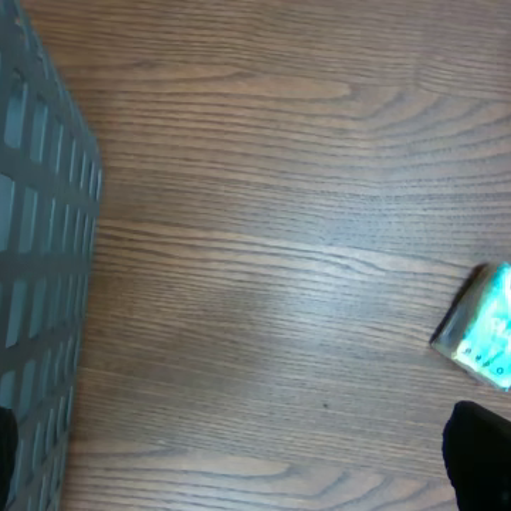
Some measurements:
Is the Kleenex pack @ (506, 311) less than 60 cm from the gripper's fingertips?
Answer: yes
